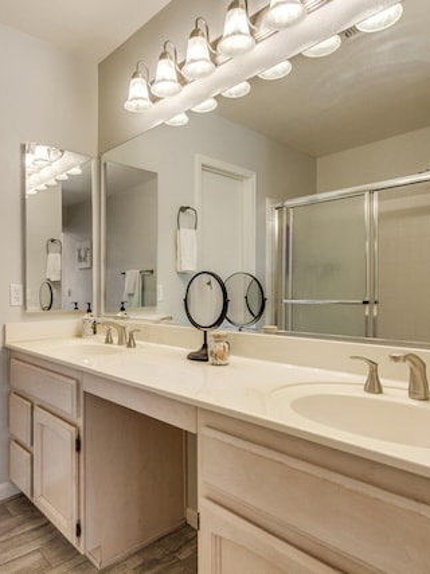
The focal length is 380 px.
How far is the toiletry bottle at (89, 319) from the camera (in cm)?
221.7
